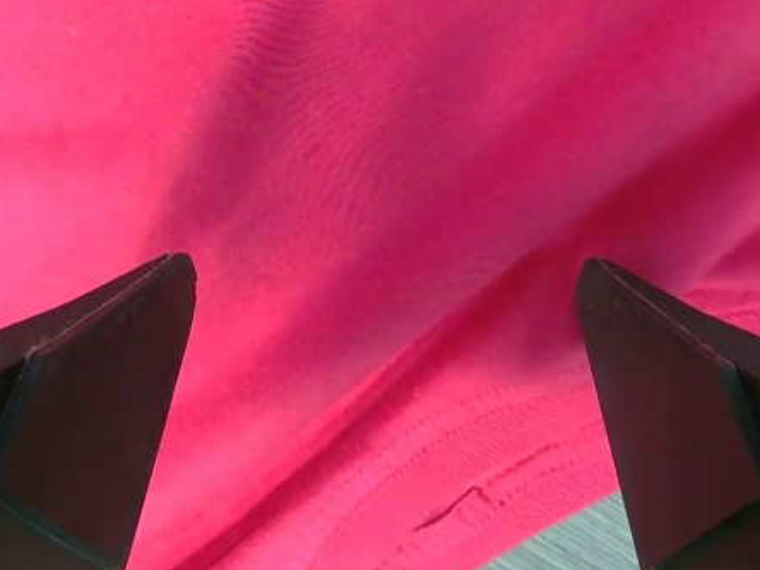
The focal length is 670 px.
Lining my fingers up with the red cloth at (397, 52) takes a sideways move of 0.3 centimetres to the right.
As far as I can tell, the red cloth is 14.1 centimetres from the camera.
